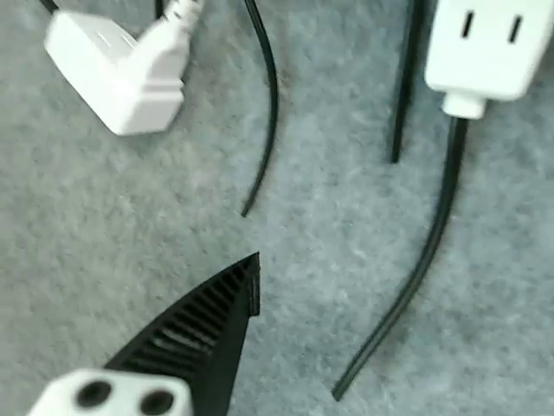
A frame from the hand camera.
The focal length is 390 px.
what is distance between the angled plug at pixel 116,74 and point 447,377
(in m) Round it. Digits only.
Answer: 0.18
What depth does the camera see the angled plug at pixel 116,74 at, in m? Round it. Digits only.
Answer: 0.14
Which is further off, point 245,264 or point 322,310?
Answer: point 322,310
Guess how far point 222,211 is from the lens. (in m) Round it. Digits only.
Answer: 0.18
